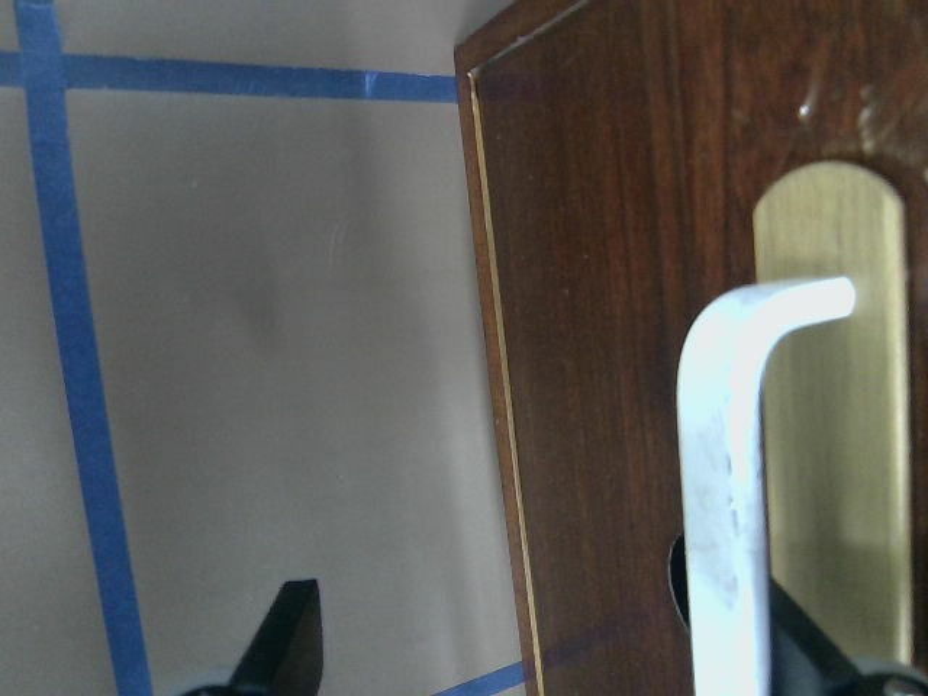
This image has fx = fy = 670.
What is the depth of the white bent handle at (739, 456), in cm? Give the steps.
True size ≈ 7.8 cm
Opposite edges: (693, 669), (778, 281)
Size in pixels = sqrt((778 - 693)^2 + (669 - 281)^2) = 397 px
Distance from the camera = focal length * true size / size in pixels = 670 * 7.8 / 397 = 13.2 cm
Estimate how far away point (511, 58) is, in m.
0.224
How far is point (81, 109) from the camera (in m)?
0.203
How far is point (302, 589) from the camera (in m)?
0.139
